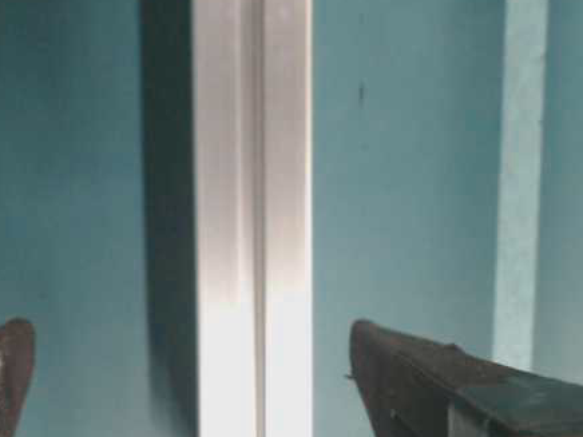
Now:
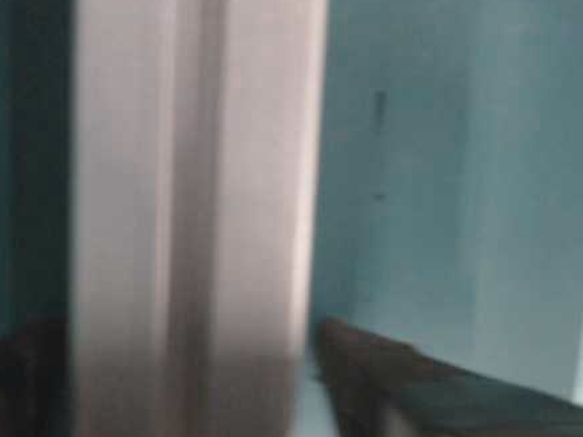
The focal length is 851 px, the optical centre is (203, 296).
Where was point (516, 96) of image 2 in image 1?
[444, 84]
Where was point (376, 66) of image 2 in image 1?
[360, 70]
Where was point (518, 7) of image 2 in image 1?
[441, 32]
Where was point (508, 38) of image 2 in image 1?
[437, 50]
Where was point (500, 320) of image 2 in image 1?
[444, 220]
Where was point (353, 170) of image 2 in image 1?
[349, 131]
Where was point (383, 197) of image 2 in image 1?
[368, 147]
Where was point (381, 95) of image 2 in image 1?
[364, 87]
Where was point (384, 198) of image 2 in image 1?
[368, 147]
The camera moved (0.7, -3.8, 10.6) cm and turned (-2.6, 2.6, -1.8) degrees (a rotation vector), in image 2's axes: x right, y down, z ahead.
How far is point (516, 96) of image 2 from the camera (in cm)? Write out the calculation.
In image 1: (444, 84)
Lens distortion: small
Corrected for the turn = (444, 84) rotated by (2.6, -2.6, 1.8) degrees = (413, 52)
Parallax in x = 413 - 516 = -103 px
Pixels from centre = 413 - 203 = 210 px
Depth = (focal length × move right - pixels from centre × move ahead) / parallax = (851 × 0.7 - 210 × 10.6) / (-103) = (595.7 - 2226) / (-103) = -1630.3 / (-103) = 15.8 cm
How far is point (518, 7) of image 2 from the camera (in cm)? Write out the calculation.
In image 1: (441, 32)
Lens distortion: small
Corrected for the turn = (441, 32) rotated by (2.6, -2.6, 1.8) degrees = (412, 0)
Parallax in x = 412 - 518 = -106 px
Pixels from centre = 412 - 203 = 209 px
Depth = (focal length × move right - pixels from centre × move ahead) / parallax = (851 × 0.7 - 209 × 10.6) / (-106) = (595.7 - 2215.4) / (-106) = -1619.7 / (-106) = 15.3 cm
